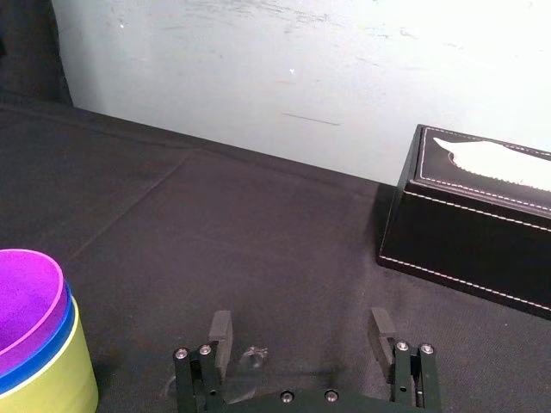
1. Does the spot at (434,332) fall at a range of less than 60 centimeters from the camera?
Yep.
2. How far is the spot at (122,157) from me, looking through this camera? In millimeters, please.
444 millimeters.
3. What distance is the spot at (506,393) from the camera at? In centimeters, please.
23.6 centimeters.
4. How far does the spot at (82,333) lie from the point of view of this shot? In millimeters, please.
173 millimeters.
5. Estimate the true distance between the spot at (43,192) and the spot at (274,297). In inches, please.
11.3 inches.
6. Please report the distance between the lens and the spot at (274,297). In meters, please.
0.287 meters.
